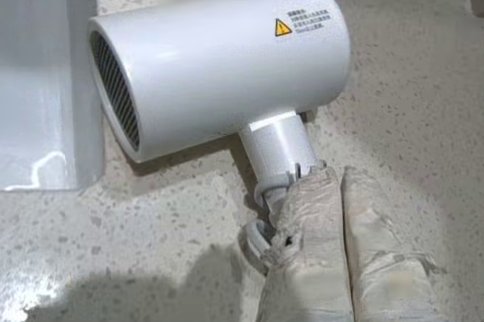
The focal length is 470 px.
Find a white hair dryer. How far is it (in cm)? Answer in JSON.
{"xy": [216, 58], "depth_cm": 20.7}
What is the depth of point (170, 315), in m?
0.240
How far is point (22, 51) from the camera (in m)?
0.258
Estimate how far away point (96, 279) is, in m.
0.229
